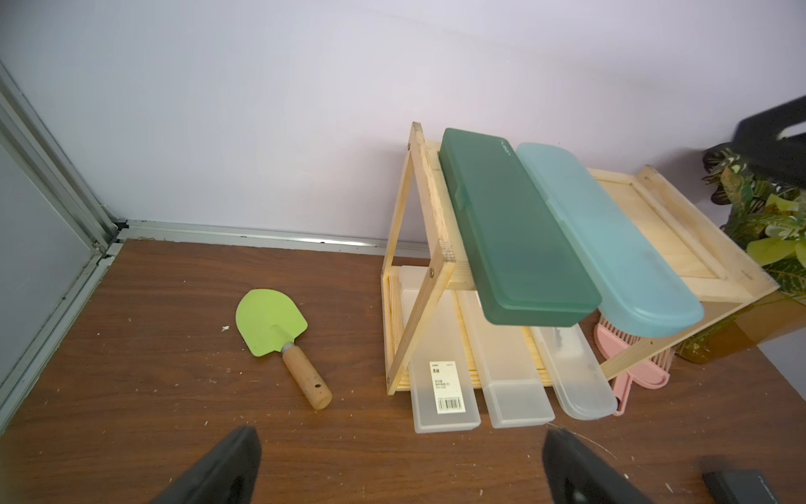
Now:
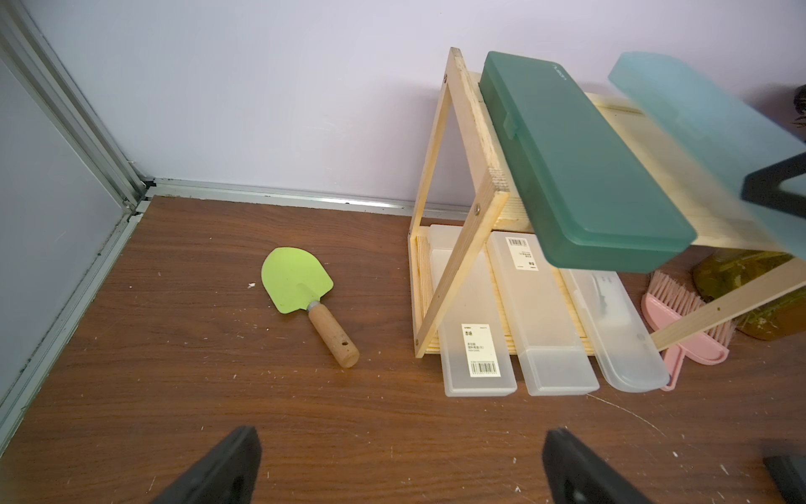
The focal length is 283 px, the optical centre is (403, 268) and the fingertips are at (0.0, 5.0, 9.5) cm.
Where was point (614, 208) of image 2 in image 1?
[537, 277]
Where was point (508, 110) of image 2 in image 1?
[458, 184]
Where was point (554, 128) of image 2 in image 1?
[495, 203]
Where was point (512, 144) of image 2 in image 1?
[462, 214]
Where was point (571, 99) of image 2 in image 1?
[512, 174]
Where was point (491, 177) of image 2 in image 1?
[441, 249]
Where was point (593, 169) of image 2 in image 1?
[523, 242]
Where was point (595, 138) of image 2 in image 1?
[528, 212]
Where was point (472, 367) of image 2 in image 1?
[439, 404]
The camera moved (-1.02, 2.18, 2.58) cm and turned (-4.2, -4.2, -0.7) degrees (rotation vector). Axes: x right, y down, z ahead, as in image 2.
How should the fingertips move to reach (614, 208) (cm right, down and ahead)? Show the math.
Match in image 1: (537, 277)
Lens distortion: small
Corrected for the turn = (537, 277) rotated by (4.2, 4.2, 0.7) degrees = (563, 258)
Disparity in x = 563 − 614 = -51 px
Pixels from centre = 563 − 403 = 160 px
Depth = (focal length × move right − pixels from centre × move ahead) / disparity = (283 × (-1.02) − 160 × 2.58) / (-51) = (-288.66 − 412.8) / (-51) = -701.46 / (-51) = 13.8 cm
Right of the camera = (x − centre x) × depth / focal length = (614 − 403) × 13.8 / 283 = 10.3 cm
Down from the camera = (y − centre y) × depth / focal length = (208 − 268) × 13.8 / 283 = -2.9 cm
From the fingertips = (right, down, depth) − fingertips = (10.3, -2.9, 13.8) − (0.0, 5.0, 9.5) = (10.3, -7.9, 4.3) cm
Would closing now pinch that exact spot? no
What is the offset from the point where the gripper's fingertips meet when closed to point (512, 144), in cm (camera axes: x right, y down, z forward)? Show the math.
Match in image 1: (462, 214)
Lens distortion: small, but non-square pixels can throw off triangulation
Depth by eye ≈ 18.4 cm
Right of the camera ≈ 7.1 cm
Down from the camera ≈ -7.6 cm
From the fingertips = (right, down, depth) − fingertips = (7.1, -7.6, 18.4) − (0.0, 5.0, 9.5) = (7.1, -12.6, 8.9) cm
Would closing now pinch that exact spot? no
